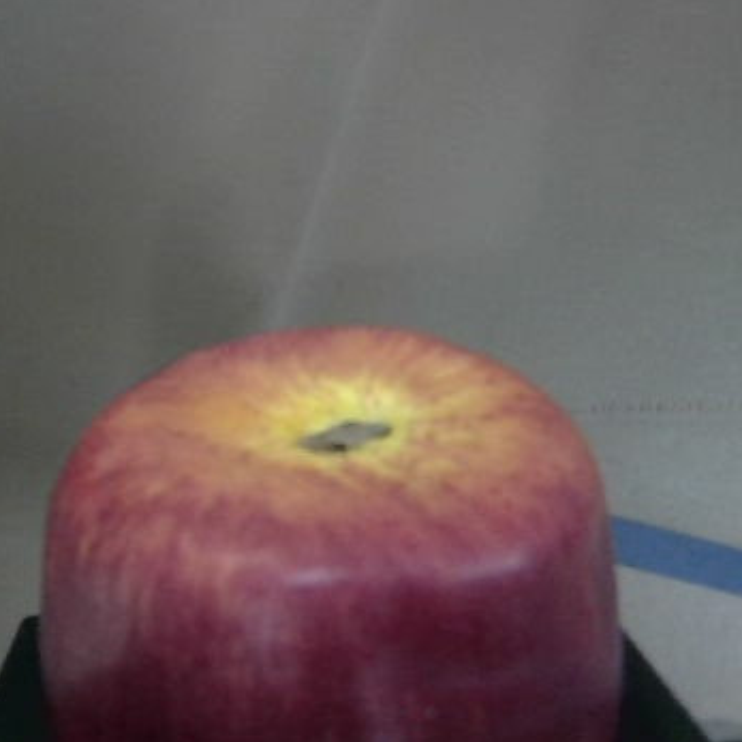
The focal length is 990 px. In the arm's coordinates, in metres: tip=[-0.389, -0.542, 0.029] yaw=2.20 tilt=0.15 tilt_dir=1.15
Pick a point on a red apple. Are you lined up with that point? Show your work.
Red apple: pixel (330, 589)
Going straight down, the gripper lands at: (285, 551)
Offset right in the image ≈ -0.002 m
Offset up in the image ≈ 0.029 m, after correcting for the viewing angle (in raw pixels, the point is below the landing spot)
Image right, in the arm's axes = (cos(yaw), sin(yaw)) = (cos(2.20), sin(2.20)) = (-0.589, 0.808)
Image up, in the arm's axes = (-sin(yaw), cos(yaw)) = (-0.808, -0.589)
Move = offset right × image right + offset up × image up = -0.002 × (-0.589, 0.808) + 0.029 × (-0.808, -0.589) = (-0.022, -0.019) m
New position = tip + move = (-0.389, -0.542) + (-0.022, -0.019) = (-0.411, -0.561) m
Length of the move = √((-0.022)² + (-0.019)²) = 0.029 m
Lined up (within 0.02 m)? 0.029 ≥ 0.02, so no
